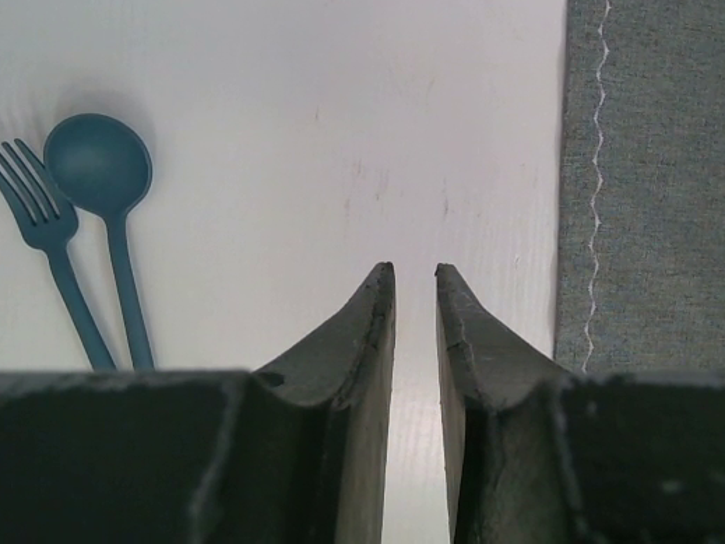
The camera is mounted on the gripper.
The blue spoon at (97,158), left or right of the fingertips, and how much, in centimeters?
left 13.5 centimeters
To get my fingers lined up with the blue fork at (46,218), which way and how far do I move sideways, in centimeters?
left 16.1 centimeters
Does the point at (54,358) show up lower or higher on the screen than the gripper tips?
lower
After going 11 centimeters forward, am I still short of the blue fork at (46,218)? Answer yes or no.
no
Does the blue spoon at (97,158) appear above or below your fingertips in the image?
above
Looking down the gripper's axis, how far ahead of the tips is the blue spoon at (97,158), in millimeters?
82 millimeters
